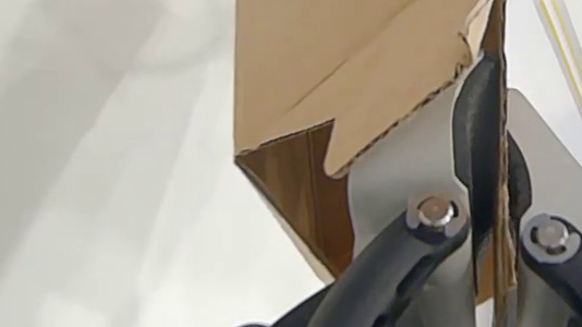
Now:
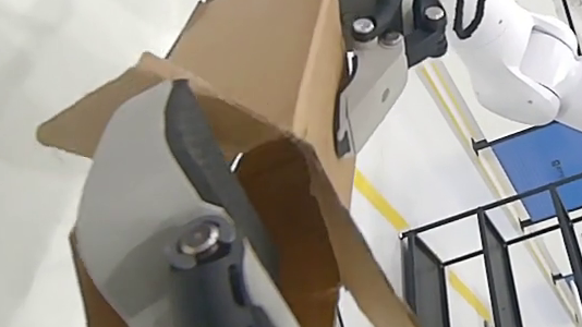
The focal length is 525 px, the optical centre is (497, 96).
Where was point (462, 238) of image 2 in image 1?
hidden
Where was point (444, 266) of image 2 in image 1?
hidden
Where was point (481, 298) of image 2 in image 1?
hidden
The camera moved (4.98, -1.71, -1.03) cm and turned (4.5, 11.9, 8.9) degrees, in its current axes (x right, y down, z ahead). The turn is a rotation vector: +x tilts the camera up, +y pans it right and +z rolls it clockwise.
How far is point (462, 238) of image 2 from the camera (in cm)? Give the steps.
Same point in image 1: hidden, so can't triangulate
Estimated depth ≈ 294.9 cm
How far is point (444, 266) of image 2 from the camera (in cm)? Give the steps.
Same point in image 1: hidden, so can't triangulate
Estimated depth ≈ 250.4 cm
